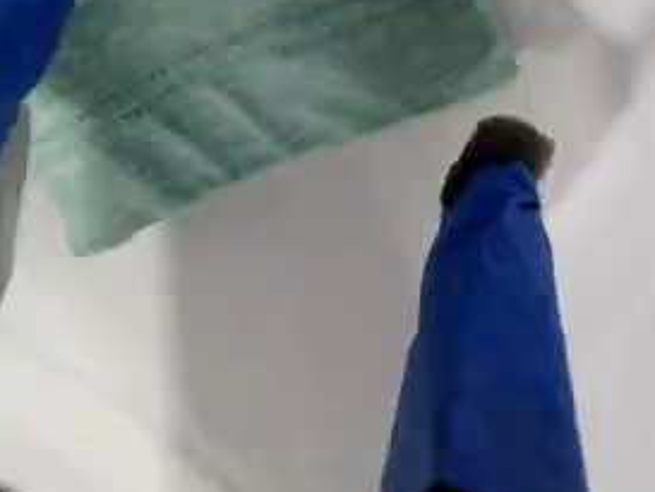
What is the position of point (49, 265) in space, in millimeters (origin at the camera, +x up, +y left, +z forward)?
(-4, 57, 252)

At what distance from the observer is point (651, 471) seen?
0.242m

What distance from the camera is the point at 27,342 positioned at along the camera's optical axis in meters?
0.263

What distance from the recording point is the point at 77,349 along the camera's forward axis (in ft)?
0.855

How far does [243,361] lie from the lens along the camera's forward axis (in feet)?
0.818

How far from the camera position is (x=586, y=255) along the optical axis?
8.81 inches

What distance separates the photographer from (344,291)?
234 millimetres

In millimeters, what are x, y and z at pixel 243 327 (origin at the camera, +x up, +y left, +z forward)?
(-17, 17, 245)

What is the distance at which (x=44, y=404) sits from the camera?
0.887ft

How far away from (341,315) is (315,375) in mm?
16

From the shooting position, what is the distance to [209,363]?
25.2 centimetres

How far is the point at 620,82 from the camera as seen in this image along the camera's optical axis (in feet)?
0.679

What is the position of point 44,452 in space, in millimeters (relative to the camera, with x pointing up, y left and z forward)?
(-47, 63, 277)
